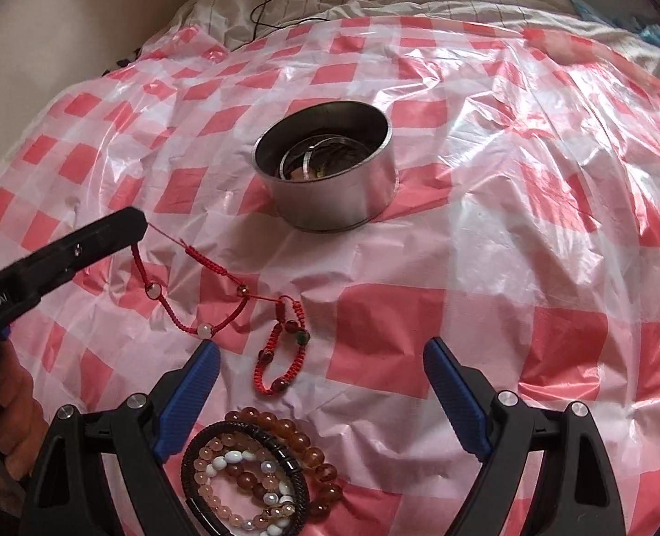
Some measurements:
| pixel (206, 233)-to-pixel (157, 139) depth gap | 0.11 m. |
